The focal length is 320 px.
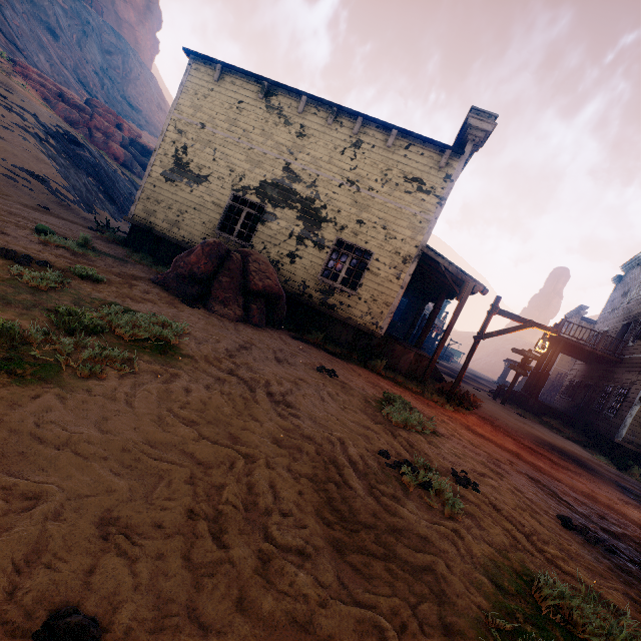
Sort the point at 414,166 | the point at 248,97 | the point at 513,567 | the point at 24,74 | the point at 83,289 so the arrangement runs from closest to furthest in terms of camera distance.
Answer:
the point at 513,567, the point at 83,289, the point at 414,166, the point at 248,97, the point at 24,74

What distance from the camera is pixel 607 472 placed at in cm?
1054

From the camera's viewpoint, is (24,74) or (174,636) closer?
(174,636)

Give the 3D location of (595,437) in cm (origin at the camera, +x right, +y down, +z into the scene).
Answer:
(1363, 579, 1589)

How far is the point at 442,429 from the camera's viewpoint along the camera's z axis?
6.31 m

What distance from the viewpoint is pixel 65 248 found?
23.4ft

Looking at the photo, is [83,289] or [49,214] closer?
[83,289]

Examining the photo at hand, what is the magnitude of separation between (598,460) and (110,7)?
104137mm

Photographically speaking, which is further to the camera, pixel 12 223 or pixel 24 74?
pixel 24 74

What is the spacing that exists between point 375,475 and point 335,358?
540 cm

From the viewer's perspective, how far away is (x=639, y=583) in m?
3.54

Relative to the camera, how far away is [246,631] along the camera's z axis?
1372 millimetres

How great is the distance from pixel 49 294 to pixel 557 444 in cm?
1517

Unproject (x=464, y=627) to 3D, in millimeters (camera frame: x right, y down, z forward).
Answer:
(855, 1827, 1907)

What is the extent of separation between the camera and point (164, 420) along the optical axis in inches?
102

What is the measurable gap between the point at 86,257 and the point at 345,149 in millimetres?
8095

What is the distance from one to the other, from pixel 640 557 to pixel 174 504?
6.14 meters

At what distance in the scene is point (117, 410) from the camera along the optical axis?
2.46 meters

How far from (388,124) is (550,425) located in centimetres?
1654

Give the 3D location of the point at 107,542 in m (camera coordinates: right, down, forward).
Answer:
(-0.98, 1.02, 1.48)

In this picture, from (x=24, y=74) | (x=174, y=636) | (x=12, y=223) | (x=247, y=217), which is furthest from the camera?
(x=24, y=74)

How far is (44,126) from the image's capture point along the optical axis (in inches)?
762

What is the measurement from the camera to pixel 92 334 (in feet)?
11.5
